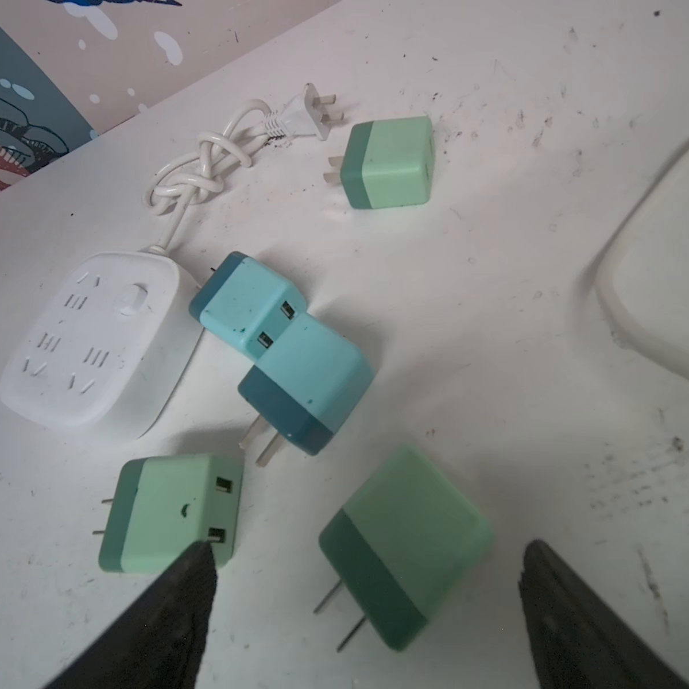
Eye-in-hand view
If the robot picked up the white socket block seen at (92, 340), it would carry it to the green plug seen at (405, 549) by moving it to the right in the frame.
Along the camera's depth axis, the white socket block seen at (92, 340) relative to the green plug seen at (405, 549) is farther.
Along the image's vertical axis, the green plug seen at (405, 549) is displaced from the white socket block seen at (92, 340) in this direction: down.
